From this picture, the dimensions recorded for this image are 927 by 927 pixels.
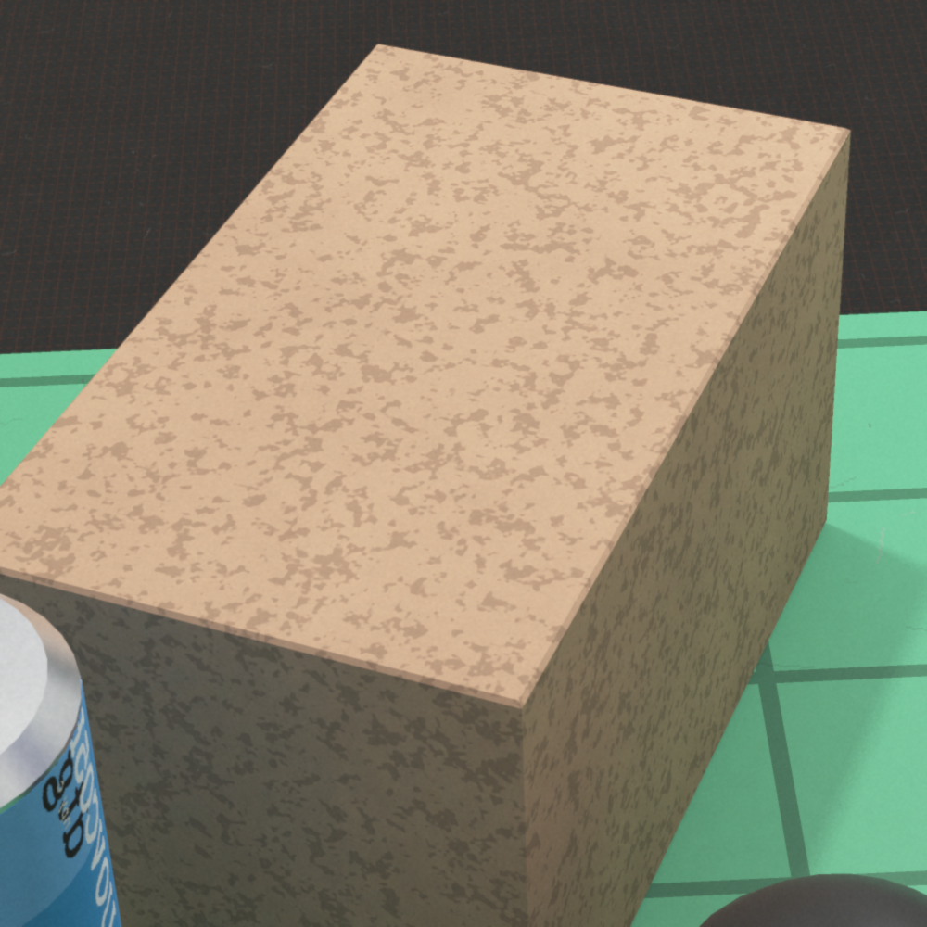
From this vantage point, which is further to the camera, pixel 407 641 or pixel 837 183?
pixel 837 183

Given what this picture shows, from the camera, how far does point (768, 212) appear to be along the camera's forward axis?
1.692 feet

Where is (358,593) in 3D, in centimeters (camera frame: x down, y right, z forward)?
(2.0, -1.7, 43.5)

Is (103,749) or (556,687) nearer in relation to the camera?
(556,687)

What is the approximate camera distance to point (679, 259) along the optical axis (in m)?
0.505

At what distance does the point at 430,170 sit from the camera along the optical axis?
1.744 ft

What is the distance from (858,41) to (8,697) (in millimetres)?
1810

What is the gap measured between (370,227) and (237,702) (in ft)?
0.375

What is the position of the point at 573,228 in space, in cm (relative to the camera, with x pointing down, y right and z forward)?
(-4.4, 2.0, 51.4)

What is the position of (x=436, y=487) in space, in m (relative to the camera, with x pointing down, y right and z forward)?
(0.004, -0.004, 0.455)

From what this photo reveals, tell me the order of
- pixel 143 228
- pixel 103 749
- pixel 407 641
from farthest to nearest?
pixel 143 228
pixel 103 749
pixel 407 641

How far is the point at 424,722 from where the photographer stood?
1.392 ft

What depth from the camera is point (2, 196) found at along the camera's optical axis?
1.974 metres

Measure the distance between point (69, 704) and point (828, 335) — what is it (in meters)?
0.235

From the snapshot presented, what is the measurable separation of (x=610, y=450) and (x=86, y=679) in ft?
0.309

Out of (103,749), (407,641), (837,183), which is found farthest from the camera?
(837,183)

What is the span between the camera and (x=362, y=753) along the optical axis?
43.4 centimetres

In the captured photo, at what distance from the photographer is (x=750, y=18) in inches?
84.25

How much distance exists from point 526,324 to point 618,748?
0.077 m

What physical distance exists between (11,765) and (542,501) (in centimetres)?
12.0

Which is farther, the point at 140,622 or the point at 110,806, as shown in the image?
the point at 110,806

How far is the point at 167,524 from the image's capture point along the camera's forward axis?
45.0 cm

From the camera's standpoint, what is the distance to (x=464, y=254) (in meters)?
0.508
